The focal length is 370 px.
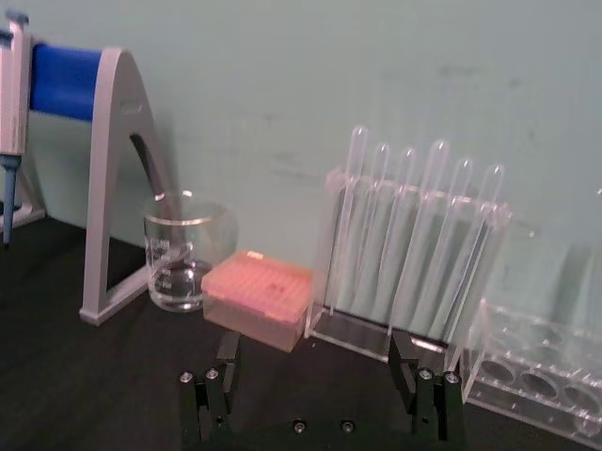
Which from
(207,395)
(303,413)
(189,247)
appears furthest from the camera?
(189,247)

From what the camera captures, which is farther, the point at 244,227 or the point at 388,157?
the point at 244,227

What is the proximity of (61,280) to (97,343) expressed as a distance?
0.14 meters

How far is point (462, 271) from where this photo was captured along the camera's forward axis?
14.90 inches

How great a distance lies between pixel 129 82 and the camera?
1.168 feet

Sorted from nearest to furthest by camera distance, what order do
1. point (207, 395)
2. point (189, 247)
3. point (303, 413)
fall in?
1. point (207, 395)
2. point (303, 413)
3. point (189, 247)

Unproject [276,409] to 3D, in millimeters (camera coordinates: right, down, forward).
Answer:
(-20, 160, 321)

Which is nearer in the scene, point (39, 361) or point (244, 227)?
point (39, 361)

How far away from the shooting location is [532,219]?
342mm

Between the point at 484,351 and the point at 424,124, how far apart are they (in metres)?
0.21

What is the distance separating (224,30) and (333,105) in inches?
5.58

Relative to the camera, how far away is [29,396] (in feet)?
1.01

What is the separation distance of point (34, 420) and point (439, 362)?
371 mm

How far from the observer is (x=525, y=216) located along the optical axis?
1.127ft

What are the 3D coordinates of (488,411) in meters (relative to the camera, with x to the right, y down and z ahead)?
(0.174, 0.171, 0.337)

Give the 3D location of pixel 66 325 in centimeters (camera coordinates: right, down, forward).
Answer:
(-24.5, 10.6, 38.7)

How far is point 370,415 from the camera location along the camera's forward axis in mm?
323

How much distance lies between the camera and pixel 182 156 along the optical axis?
1.536ft

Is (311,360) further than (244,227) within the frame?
No

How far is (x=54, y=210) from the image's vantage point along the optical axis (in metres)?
0.60

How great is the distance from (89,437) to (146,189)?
314 millimetres

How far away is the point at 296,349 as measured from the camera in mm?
388

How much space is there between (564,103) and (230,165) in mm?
334
